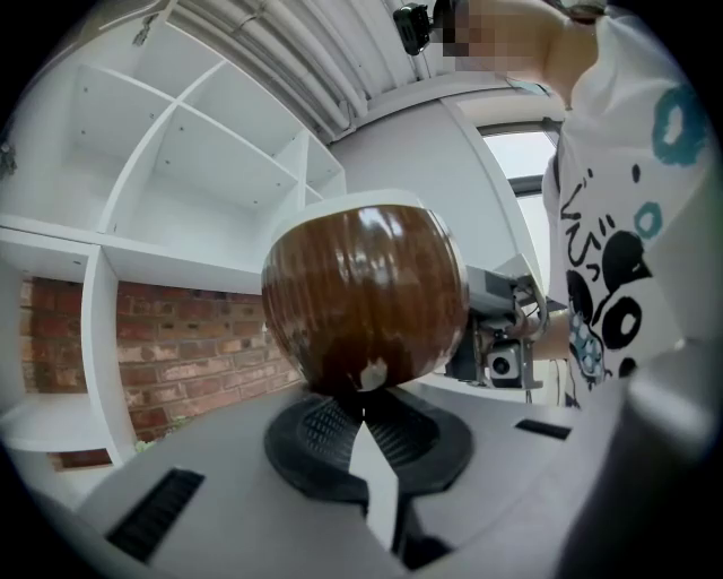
Query: How far away does the point at column 491, row 191 sit from the point where this was shot?
Options: 3.482 meters | 7.417 meters | 1.635 meters | 0.768 meters
Result: 0.768 meters
Query: How far away does the point at column 411, row 311 sit from the point where this was shot?
Options: 0.047 meters | 0.066 meters
Result: 0.066 meters
Query: How far away does the point at column 402, row 255 sit from the point where this was shot?
Options: 0.131 meters | 0.261 meters | 0.066 meters | 0.033 meters
Result: 0.066 meters
Query: How far away does the point at column 450, row 212 sit from the point where this was shot?
Options: 1.353 meters | 0.571 meters | 0.879 meters | 2.082 meters
Result: 0.879 meters
Query: How far away does the point at column 348, row 247 sit from the point where this was shot?
Options: 0.573 meters | 0.277 meters | 0.065 meters | 0.134 meters
Result: 0.065 meters
